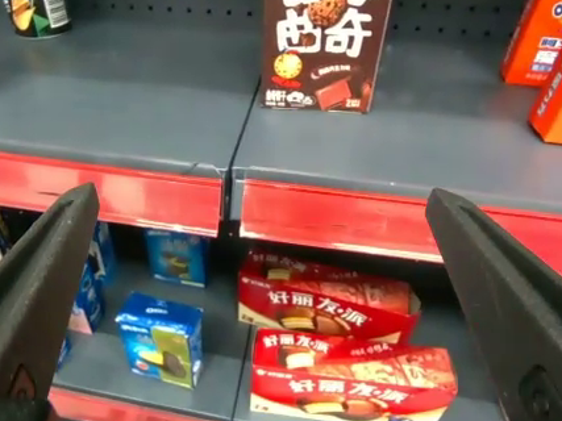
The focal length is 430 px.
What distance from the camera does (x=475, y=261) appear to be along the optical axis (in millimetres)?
104

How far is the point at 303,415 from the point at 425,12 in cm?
48.6

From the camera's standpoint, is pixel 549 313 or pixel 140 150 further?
pixel 140 150

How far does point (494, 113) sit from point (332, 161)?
0.153m

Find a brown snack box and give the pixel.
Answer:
[327,41]

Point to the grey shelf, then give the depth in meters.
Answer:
(119, 113), 0.325 meters

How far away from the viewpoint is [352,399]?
510 mm

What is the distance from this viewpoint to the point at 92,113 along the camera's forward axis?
32.3cm

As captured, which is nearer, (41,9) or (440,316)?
(41,9)

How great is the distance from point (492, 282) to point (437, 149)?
22.8 centimetres

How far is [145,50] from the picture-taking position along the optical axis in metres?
0.426

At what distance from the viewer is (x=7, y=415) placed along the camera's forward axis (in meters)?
0.057

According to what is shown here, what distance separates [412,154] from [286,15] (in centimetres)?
13.0

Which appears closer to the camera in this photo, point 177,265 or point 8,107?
point 8,107

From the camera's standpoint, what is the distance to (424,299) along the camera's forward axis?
682 mm

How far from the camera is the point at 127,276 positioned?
0.679m

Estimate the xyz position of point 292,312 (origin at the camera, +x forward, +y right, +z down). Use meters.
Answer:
(0.608, 0.015, 0.143)

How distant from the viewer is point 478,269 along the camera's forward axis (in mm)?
103

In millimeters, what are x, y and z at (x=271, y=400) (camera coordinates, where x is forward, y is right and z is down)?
(528, -12, 234)
